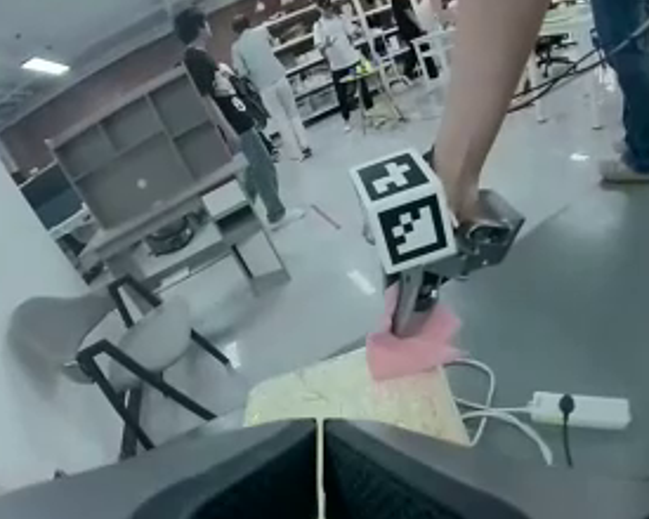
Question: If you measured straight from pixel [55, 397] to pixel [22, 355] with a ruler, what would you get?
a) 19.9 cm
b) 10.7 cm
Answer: a

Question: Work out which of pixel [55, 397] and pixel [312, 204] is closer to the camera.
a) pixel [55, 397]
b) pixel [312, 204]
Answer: a

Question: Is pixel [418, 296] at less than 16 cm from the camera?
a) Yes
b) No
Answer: b

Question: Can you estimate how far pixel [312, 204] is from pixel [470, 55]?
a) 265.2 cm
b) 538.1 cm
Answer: a

